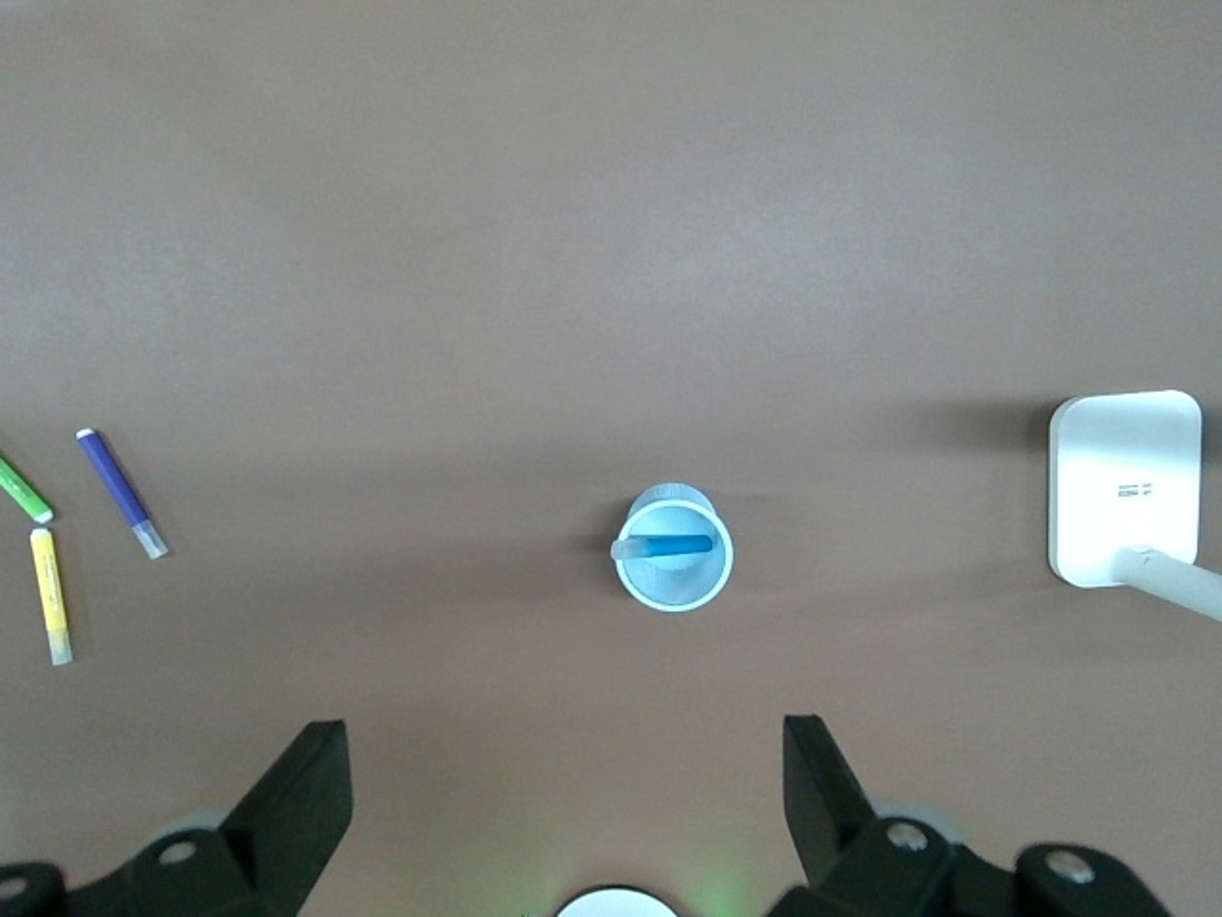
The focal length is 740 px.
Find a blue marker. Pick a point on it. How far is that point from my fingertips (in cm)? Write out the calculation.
Where the fingertips would meet: at (566, 730), depth ≈ 16.4 cm
Blue marker: at (90, 440), depth ≈ 66.8 cm
Forward = object depth - fingertip depth = 66.8 - 16.4 = 50.4 cm
Right of the fingertips ≈ -46.8 cm
Down from the fingertips ≈ -7.9 cm
Total distance = sqrt(forward^2 + right^2 + down^2) = sqrt(50.4^2 + (-46.8)^2 + (-7.9)^2) = 69.2 cm
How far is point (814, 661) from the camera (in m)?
0.682
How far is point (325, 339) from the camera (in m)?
0.654
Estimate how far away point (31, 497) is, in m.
0.680
